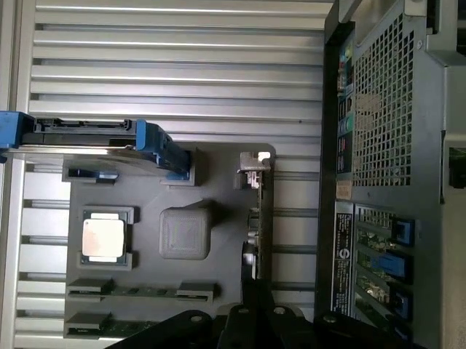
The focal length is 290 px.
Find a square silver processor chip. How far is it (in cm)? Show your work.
Position in the image: (103, 234)
Endpoints: (82, 240), (124, 240)
Apparent span = 124 − 82 = 42 px
True span ≈ 4.2 cm
Distance = focal length × true span ÷ apparent span = 290 × 4.2 ÷ 42 = 29.0 cm
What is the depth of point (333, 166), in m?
0.293
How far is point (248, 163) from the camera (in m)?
0.183
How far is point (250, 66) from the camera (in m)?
0.316
